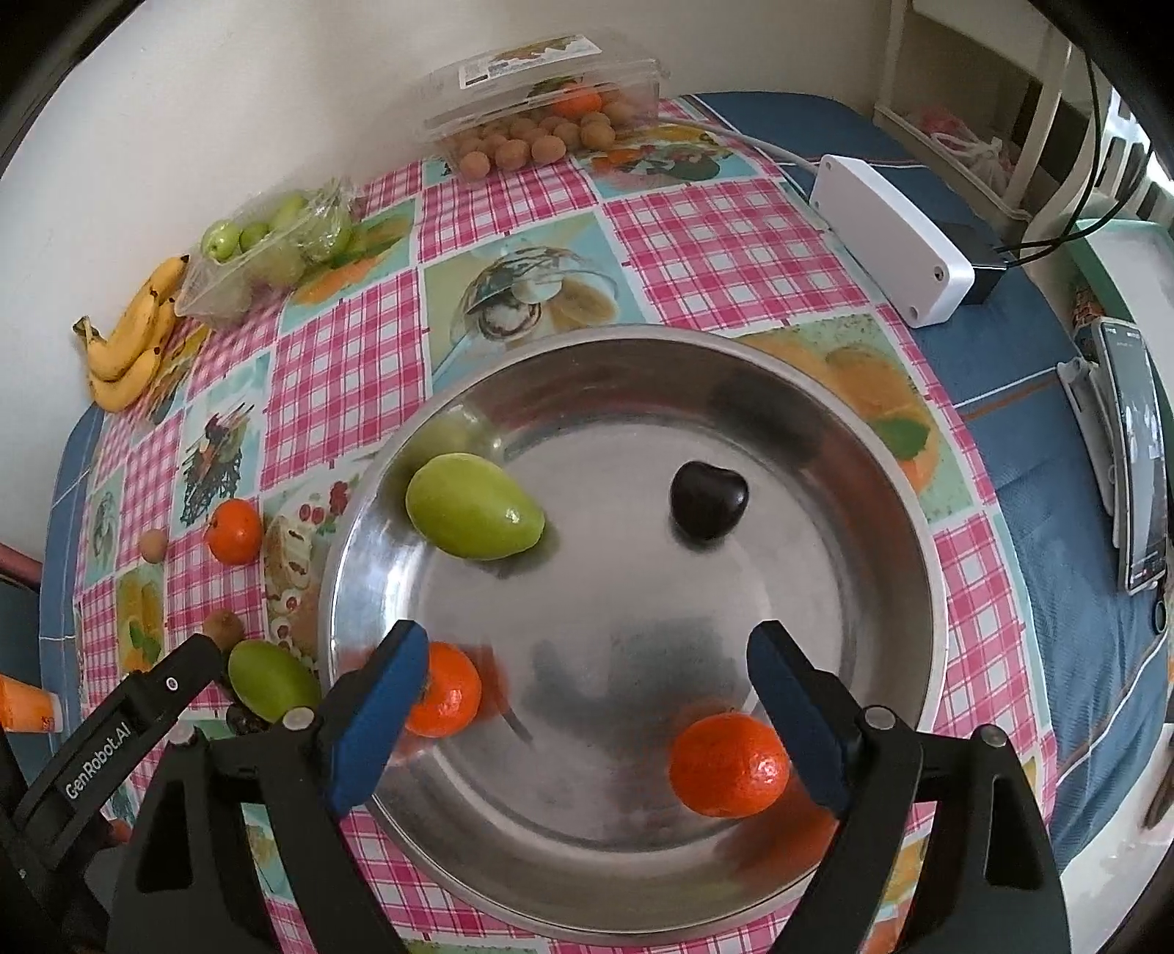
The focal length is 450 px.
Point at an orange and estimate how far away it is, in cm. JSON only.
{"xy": [728, 765], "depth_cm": 11.6}
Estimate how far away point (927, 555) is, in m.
0.126
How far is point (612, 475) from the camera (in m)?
0.190
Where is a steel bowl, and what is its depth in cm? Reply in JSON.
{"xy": [844, 412], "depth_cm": 14.8}
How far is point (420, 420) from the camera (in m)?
0.175
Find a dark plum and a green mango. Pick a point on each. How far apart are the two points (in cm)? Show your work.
Dark plum: pixel (709, 500), depth ≈ 15.9 cm
Green mango: pixel (474, 505), depth ≈ 16.1 cm
Difference in the image plane ≈ 8.5 cm
Depth difference = 16.1 − 15.9 = 0.2 cm
Total distance = √(difference in the image plane² + depth difference²) = √(8.5² + 0.2²) = 8.5 cm
